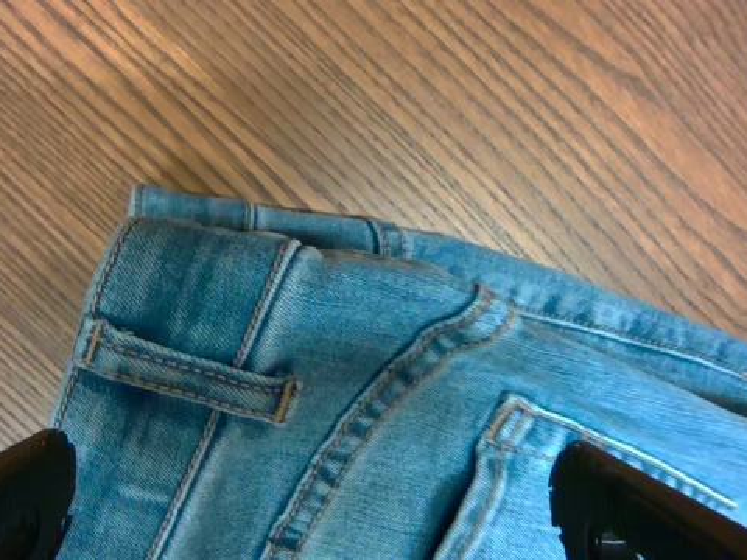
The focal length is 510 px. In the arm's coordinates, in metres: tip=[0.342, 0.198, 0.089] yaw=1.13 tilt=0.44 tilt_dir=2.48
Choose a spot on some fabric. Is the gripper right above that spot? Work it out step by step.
Fabric: at (341, 374)
Spot straight below the gripper: (290, 371)
Gap right in the picture: about 0.018 m
Gap up in the picture: about -0.001 m
Picture right, in the arm's axes = (cos(yaw), sin(yaw)) = (cos(1.13), sin(1.13)) = (0.427, 0.904)
Picture up, in the arm's axes = (-sin(yaw), cos(yaw)) = (-0.904, 0.427)
Move = gap right * picture right + gap up * picture up = 0.018 * (0.427, 0.904) + (-0.001) * (-0.904, 0.427) = (0.009, 0.016) m
New position = tip + move = (0.342, 0.198) + (0.009, 0.016) = (0.351, 0.214) m
Distance to move = sqrt(0.009^2 + 0.016^2) = 0.018 m
Lined up (within 0.02 m)? 0.018 < 0.02, so yes
